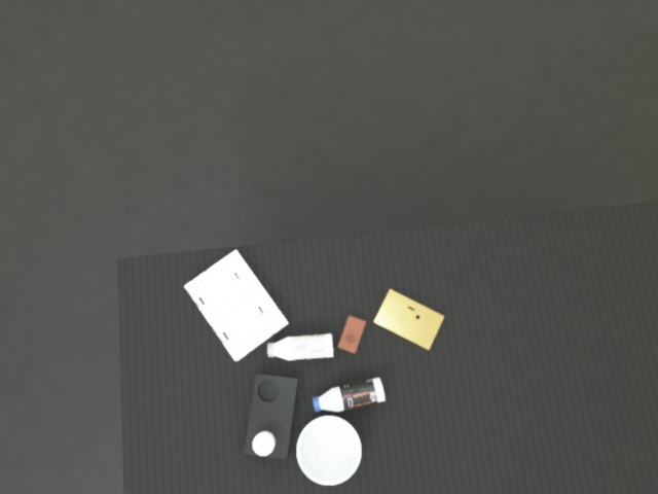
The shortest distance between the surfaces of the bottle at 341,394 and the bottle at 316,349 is 2.5 in.
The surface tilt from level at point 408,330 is 1°.
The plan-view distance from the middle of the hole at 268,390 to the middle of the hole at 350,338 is 8.2 in.
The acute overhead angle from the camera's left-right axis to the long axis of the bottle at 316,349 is 4°.
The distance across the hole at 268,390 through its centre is 1.8 in.
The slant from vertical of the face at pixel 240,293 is 90°.
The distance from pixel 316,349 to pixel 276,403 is 5.7 in.
